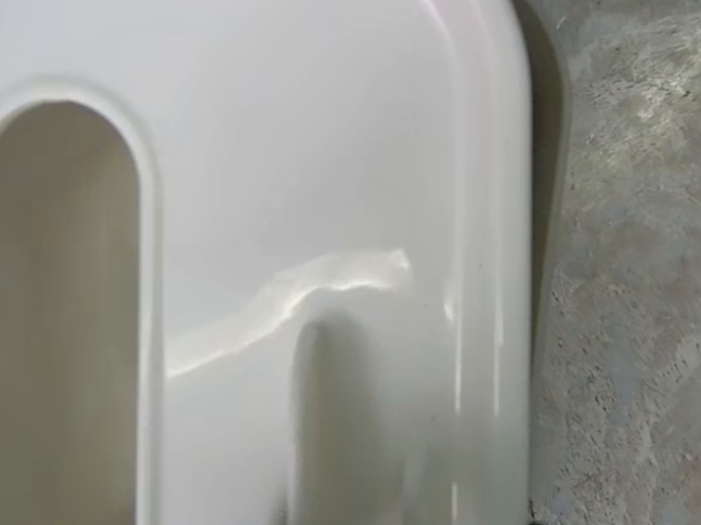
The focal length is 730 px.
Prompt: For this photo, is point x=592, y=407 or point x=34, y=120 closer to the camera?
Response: Point x=34, y=120

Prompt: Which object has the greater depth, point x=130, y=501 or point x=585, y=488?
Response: Point x=585, y=488

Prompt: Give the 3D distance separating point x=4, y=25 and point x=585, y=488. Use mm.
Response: 182 millimeters

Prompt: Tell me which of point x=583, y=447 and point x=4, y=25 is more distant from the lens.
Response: Point x=583, y=447

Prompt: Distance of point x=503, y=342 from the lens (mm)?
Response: 91 millimeters

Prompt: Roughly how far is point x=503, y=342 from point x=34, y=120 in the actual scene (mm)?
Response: 66 millimeters

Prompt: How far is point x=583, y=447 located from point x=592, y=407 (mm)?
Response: 11 millimeters

